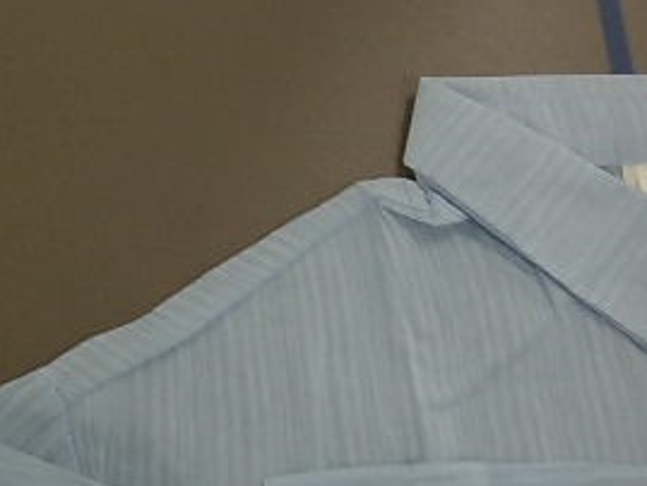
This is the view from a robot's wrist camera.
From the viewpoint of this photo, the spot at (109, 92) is 42 centimeters away.
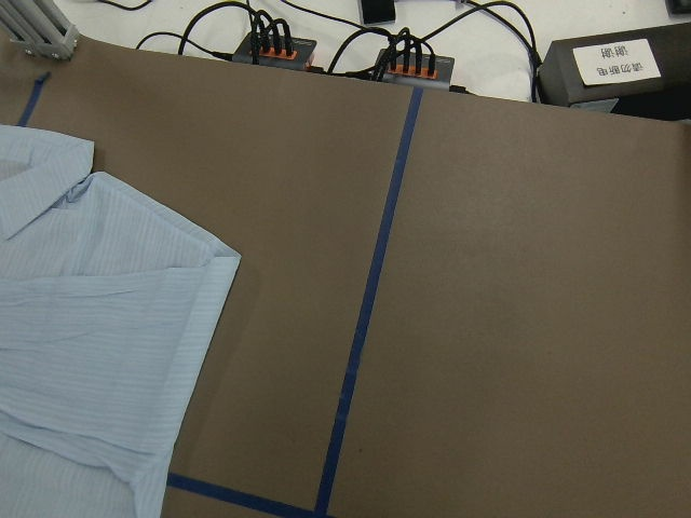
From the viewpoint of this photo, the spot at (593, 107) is 52 centimeters away.
